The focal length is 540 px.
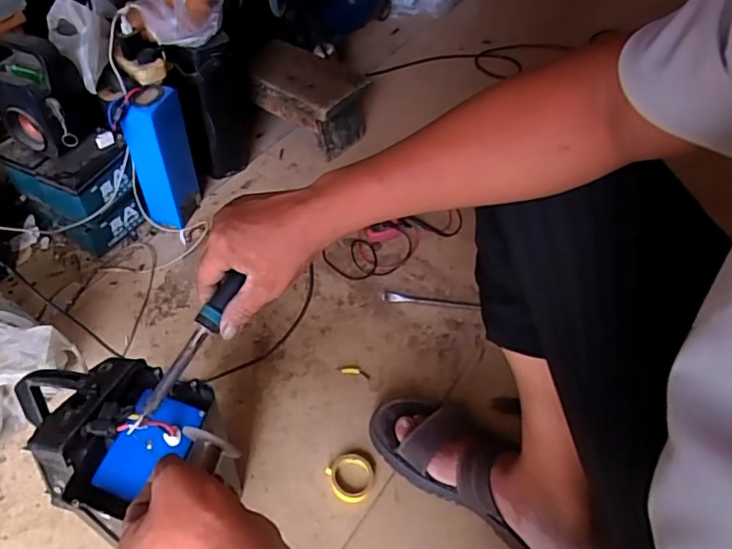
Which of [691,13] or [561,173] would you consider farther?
[561,173]

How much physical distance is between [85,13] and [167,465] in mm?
802

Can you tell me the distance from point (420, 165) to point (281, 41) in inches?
40.27

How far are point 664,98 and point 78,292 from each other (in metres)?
0.915

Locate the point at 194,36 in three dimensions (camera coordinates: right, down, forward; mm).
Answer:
(-310, -431, 908)

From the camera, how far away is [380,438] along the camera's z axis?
0.792 meters

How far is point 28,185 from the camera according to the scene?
88.7 centimetres

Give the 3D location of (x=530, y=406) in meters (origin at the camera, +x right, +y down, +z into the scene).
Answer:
(0.162, 0.132, 0.616)

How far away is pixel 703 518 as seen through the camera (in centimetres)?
26.2

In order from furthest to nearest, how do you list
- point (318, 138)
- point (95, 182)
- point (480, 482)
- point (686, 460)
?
point (318, 138) → point (95, 182) → point (480, 482) → point (686, 460)

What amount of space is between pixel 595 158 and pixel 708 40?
4.65 inches

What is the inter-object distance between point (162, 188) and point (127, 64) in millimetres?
236

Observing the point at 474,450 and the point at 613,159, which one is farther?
the point at 474,450

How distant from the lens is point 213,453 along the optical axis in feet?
1.394

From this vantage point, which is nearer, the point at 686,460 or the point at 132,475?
the point at 686,460

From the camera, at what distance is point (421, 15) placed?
171.2cm

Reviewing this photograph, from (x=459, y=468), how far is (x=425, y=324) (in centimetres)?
27.2

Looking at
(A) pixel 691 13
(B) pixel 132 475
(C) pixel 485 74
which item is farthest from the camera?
(C) pixel 485 74

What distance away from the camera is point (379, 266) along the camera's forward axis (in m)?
1.010

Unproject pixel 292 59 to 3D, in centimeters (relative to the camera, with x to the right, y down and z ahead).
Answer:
(-17.7, -51.1, 122.9)

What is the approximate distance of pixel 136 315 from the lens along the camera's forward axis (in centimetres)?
90.7

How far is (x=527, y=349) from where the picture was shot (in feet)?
1.813

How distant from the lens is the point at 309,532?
0.732 meters
